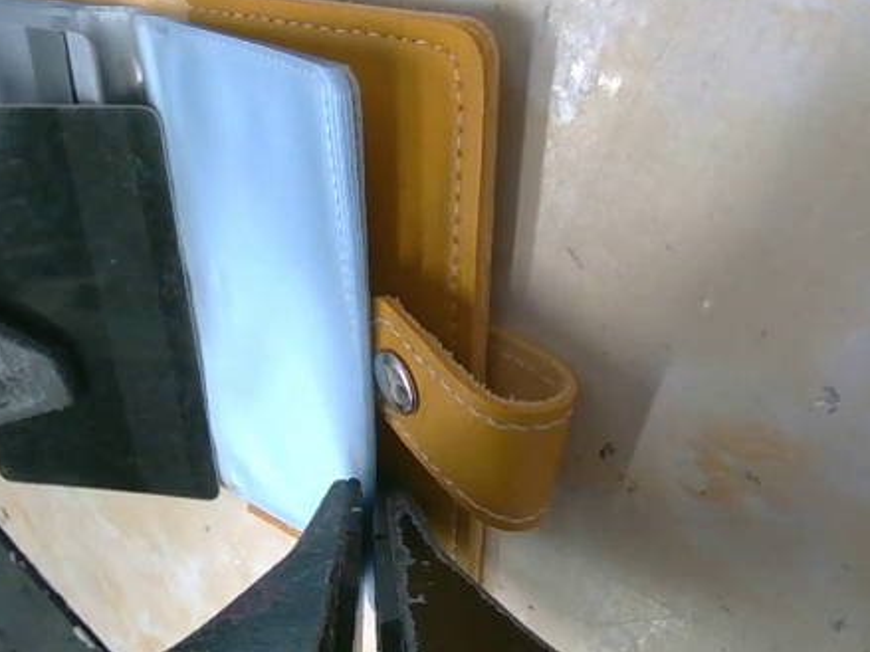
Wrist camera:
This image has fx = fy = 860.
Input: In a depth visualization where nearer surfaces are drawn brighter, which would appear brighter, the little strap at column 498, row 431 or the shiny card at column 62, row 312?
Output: the little strap
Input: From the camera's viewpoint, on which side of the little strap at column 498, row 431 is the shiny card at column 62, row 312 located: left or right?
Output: left
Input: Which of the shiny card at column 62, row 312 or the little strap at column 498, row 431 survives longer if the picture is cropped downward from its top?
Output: the little strap
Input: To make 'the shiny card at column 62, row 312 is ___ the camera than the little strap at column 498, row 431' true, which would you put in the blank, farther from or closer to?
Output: farther from
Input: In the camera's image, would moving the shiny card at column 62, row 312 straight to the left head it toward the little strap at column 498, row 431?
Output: no
